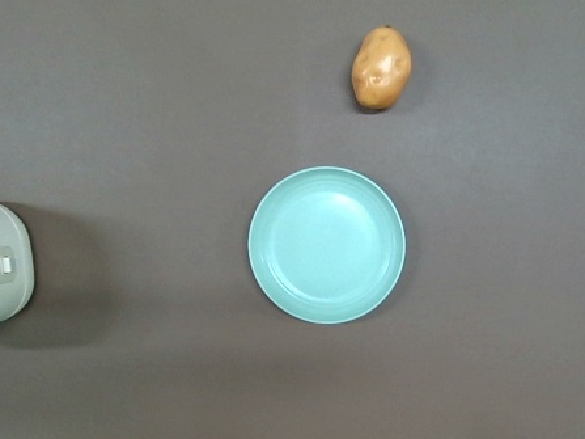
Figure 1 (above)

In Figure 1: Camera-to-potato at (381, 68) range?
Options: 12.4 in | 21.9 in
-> 21.9 in
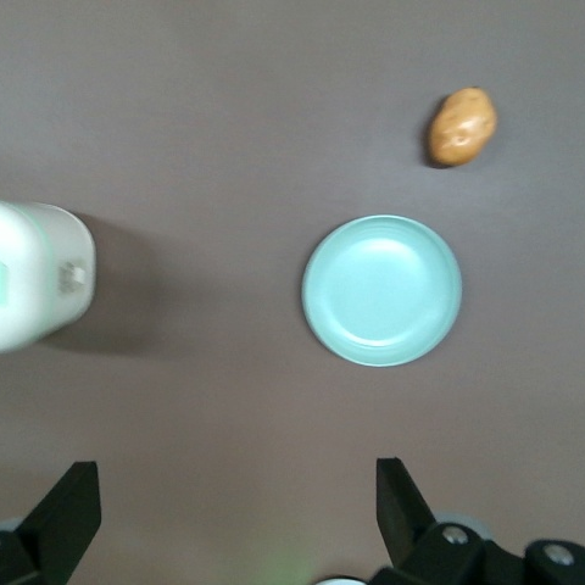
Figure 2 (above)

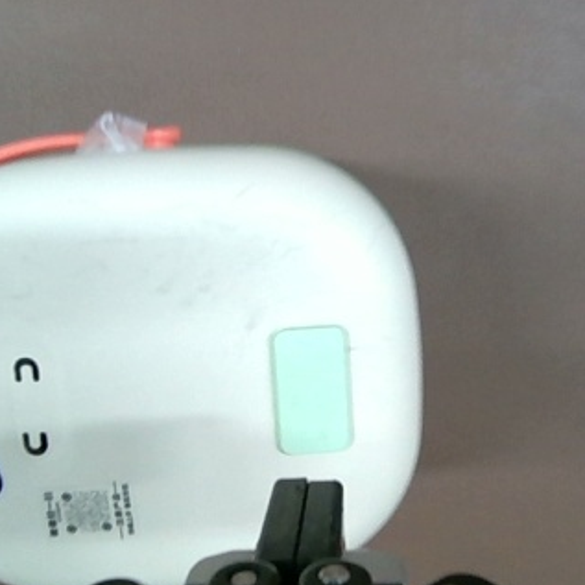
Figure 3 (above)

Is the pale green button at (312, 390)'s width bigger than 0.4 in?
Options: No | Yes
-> Yes
